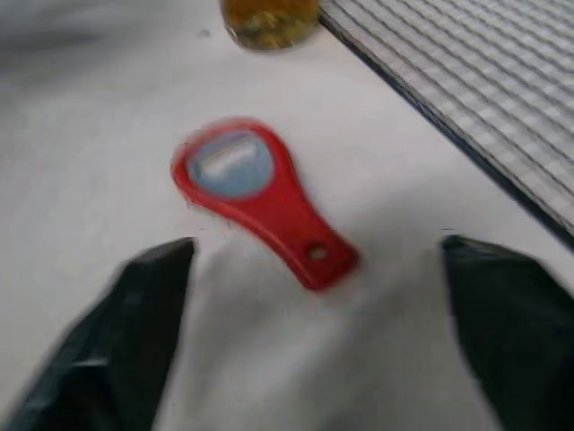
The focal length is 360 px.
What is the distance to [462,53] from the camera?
0.593ft

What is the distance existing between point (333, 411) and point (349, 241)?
5.2 centimetres

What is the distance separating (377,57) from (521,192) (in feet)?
0.326

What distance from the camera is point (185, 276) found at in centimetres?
9.0

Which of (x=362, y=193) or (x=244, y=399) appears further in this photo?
(x=362, y=193)

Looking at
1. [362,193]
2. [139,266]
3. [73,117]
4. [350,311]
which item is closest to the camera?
[139,266]

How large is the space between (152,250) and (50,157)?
0.104 metres

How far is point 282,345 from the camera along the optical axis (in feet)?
0.336

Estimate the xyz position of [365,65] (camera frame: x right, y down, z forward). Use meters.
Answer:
(0.042, -0.077, 0.181)

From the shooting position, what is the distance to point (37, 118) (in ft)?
0.573

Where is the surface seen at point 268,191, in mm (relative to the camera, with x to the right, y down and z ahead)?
(-6, -9, 132)

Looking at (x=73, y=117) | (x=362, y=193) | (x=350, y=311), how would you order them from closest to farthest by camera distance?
(x=350, y=311), (x=362, y=193), (x=73, y=117)

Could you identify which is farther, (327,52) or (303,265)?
(327,52)

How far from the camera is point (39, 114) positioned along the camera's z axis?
17.7cm

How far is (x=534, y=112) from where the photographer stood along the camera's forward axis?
0.499 ft

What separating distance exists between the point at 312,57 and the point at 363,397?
16.5 centimetres

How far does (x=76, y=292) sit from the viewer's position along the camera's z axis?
116 mm

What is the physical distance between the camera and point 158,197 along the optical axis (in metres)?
0.138

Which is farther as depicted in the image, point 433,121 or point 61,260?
point 433,121

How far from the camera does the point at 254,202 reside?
129mm

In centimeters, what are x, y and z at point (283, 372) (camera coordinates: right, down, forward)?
(0.0, 4.3, 9.8)

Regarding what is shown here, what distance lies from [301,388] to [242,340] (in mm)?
21

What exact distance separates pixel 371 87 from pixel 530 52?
0.277 ft
